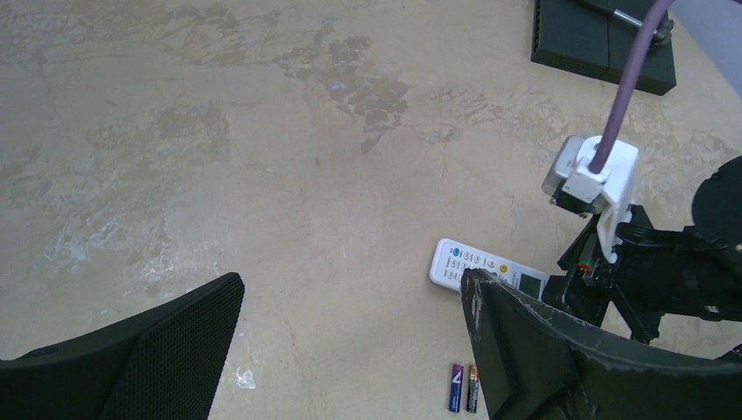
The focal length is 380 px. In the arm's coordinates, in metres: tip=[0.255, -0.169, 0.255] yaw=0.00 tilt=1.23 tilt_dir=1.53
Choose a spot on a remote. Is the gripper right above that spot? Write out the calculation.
Remote: at (457, 257)
Going straight down, the gripper lands at: (338, 328)
Offset right in the picture ≈ 0.118 m
Offset up in the picture ≈ 0.070 m
Picture right, in the arm's axes = (cos(yaw), sin(yaw)) = (cos(0.00), sin(0.00)) = (1.000, 0.000)
Picture up, in the arm's axes = (-sin(yaw), cos(yaw)) = (0.000, 1.000)
Move = offset right × picture right + offset up × picture up = 0.118 × (1.000, 0.000) + 0.070 × (0.000, 1.000) = (0.118, 0.070) m
Target = tip + move = (0.255, -0.169) + (0.118, 0.070) = (0.373, -0.099) m
Distance to move = √(0.118² + 0.070²) = 0.137 m
Lined up (within 0.02 m)? 0.137 ≥ 0.02, so no
